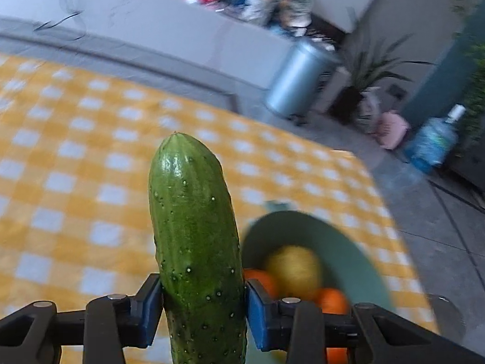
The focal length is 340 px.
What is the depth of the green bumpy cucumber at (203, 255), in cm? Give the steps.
True size ~ 3.2 cm
Endpoints: (157, 262), (239, 251)
Size in the image = sqrt((239 - 157)**2 + (262 - 251)**2) = 83 px
Depth = focal length * true size / size in the image = 340 * 3.2 / 83 = 13.1 cm
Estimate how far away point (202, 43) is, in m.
1.610
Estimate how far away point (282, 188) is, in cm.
51.9
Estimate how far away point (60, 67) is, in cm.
50.3
